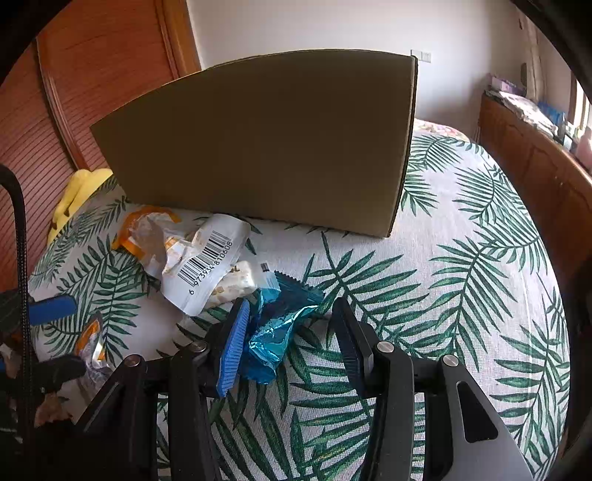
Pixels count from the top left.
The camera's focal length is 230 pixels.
What's the range from the camera to pixel x=435, y=280 in cm?
Depth: 12.8cm.
What's the range from the camera to the white-and-orange crinkled snack bag @ x=199, y=259 in cm?
Depth: 13.5cm.
What's the range from the camera to pixel x=182, y=153 in cm?
Depth: 15.0cm.
What's the range from the camera to the crumpled shiny blue foil wrapper @ x=273, y=333 in cm?
Depth: 10.8cm.
What's the range from the camera to pixel x=163, y=126 in cm?
Depth: 13.2cm.
What's the range from the camera to pixel x=239, y=384 in cm?
Depth: 10.4cm.
How far away does pixel x=293, y=235 sit from the point where this was shot in cm?
Close to 17.0cm.
What distance separates the crumpled shiny blue foil wrapper @ x=273, y=333 from pixel x=287, y=80 in cm?
Just about 12.7cm.
